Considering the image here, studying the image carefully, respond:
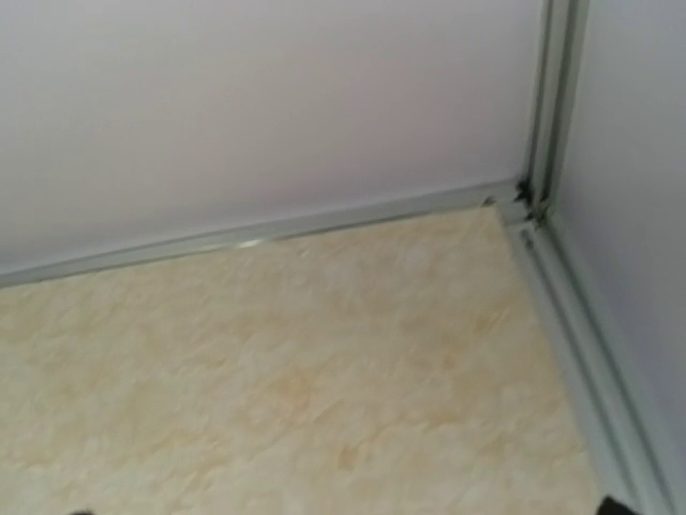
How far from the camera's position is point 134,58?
1.365ft

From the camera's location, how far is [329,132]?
0.50 meters

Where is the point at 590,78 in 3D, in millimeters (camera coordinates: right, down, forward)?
(216, -153, 430)

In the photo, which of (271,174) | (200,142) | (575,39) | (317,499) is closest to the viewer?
(317,499)

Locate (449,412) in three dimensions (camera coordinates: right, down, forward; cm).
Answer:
(8.6, 11.9, 40.9)

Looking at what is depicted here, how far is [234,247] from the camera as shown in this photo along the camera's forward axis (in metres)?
0.55

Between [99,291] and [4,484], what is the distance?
0.694 feet

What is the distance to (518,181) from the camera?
57.4 centimetres

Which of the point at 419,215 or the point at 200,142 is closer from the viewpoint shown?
the point at 200,142

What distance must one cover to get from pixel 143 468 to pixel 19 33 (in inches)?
14.24

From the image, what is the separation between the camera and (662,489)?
1.097 feet

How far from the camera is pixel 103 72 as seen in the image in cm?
42.0

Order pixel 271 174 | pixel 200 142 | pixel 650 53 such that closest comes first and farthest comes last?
pixel 650 53
pixel 200 142
pixel 271 174

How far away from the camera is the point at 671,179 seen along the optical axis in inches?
13.21

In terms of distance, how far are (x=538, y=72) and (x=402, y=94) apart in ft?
0.43

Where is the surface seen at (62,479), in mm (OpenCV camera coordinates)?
(-230, 185, 411)

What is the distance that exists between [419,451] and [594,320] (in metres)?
0.19

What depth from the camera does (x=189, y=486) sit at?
396 mm

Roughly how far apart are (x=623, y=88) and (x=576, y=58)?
0.255 feet

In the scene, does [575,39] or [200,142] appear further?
[200,142]

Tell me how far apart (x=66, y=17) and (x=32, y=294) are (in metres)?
0.31

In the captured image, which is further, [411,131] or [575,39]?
[411,131]

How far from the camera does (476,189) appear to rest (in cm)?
56.9
